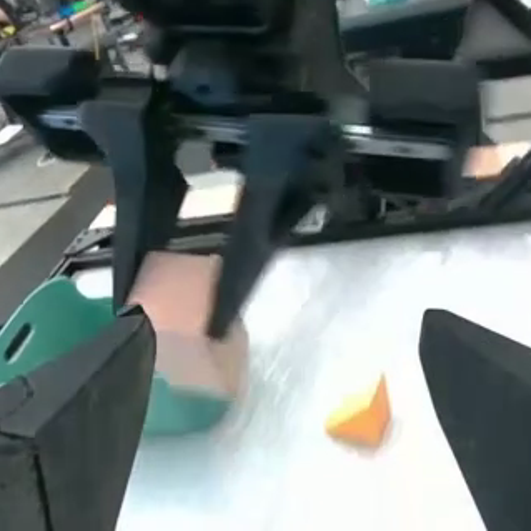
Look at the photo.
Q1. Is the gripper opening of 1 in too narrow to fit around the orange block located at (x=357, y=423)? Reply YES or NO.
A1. YES.

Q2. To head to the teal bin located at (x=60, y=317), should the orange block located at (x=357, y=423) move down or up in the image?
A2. up

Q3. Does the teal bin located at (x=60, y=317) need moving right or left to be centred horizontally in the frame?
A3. right

